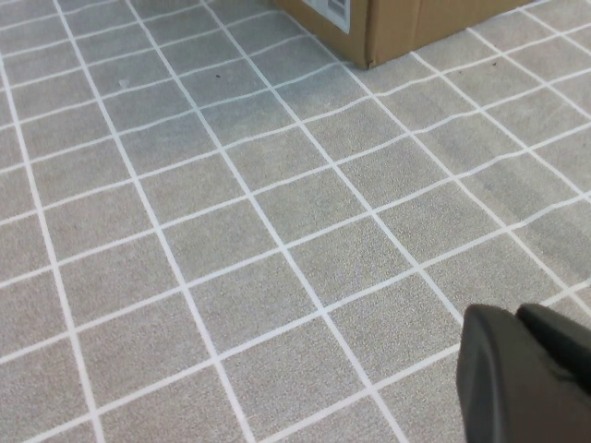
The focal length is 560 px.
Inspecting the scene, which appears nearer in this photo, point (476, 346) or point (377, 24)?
point (476, 346)

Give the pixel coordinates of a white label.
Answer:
(333, 10)

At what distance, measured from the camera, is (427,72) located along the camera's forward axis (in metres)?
0.350

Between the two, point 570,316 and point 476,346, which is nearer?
point 476,346

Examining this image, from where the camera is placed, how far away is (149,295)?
0.250 meters

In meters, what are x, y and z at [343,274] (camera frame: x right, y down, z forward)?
(0.023, 0.018, 0.253)

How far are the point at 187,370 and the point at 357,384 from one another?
68 mm

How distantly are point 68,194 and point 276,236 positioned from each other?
0.370 feet

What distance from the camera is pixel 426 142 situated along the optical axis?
30.9cm

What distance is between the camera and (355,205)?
281 millimetres

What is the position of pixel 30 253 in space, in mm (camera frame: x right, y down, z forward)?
(-124, 9, 268)

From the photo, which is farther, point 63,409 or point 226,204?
point 226,204

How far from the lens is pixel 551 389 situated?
80mm

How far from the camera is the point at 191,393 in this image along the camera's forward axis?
0.219 meters

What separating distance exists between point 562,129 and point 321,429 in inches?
8.50

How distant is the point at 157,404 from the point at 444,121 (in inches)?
8.50

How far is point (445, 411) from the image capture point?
0.211 m

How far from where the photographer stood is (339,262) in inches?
10.16
